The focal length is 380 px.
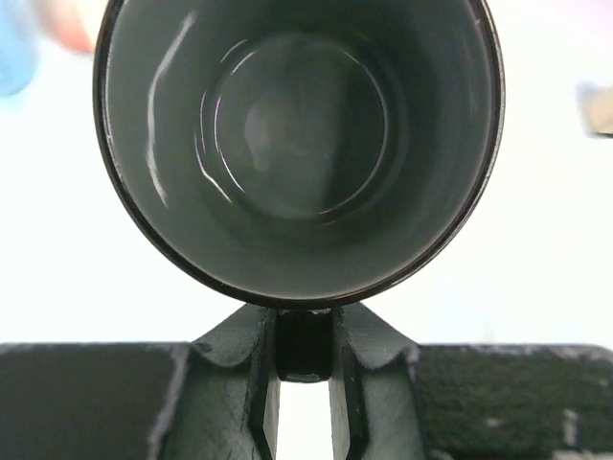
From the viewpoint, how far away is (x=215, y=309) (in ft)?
1.20

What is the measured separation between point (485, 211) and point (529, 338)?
0.18 m

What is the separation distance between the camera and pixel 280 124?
12.2 cm

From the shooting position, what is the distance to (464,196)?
0.09 metres

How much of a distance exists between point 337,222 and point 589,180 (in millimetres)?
684

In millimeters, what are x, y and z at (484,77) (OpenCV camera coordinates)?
(41, -37, 88)

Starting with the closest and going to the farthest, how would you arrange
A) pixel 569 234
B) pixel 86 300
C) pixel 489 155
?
pixel 489 155
pixel 86 300
pixel 569 234

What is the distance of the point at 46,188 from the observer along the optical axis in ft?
1.13

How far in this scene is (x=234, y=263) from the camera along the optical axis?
9.8 centimetres

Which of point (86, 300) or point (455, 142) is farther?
point (86, 300)

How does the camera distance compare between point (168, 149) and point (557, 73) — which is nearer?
point (168, 149)

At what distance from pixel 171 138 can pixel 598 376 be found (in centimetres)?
10.5

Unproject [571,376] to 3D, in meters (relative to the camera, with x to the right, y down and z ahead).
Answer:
(0.022, 0.012, 0.032)

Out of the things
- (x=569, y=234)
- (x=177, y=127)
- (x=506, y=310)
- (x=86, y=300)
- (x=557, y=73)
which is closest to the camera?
(x=177, y=127)

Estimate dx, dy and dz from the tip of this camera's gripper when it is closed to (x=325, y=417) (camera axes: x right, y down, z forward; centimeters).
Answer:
(1.7, 16.7, 22.4)

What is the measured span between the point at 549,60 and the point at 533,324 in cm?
49.0

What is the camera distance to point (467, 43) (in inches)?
3.50

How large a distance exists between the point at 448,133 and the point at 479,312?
0.43 m

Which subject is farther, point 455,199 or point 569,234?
point 569,234

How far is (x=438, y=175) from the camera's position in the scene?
0.329 ft

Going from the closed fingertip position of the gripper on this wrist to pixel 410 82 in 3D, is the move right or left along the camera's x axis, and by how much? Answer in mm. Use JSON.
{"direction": "right", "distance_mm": 31}

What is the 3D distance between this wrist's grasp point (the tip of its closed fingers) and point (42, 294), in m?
0.29

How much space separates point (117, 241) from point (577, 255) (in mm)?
619

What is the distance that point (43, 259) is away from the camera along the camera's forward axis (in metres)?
0.33

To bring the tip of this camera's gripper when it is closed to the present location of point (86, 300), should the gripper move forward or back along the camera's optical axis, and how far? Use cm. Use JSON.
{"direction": "forward", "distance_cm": 18.2}

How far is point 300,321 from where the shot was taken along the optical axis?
107 mm

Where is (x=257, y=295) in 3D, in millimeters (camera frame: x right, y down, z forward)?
(-13, 15, 91)
